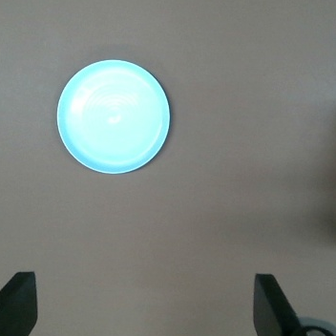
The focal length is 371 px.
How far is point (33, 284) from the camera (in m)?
0.156
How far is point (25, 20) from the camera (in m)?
0.616
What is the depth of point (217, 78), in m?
0.615
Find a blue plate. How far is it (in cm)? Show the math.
Pixel: (115, 117)
Endpoints: (56, 116), (170, 116)
Apparent size = 170 − 56 = 114 px
Physical size ≈ 18.8 cm
Distance = focal length × physical size / apparent size = 371 × 18.8 / 114 = 61.2 cm
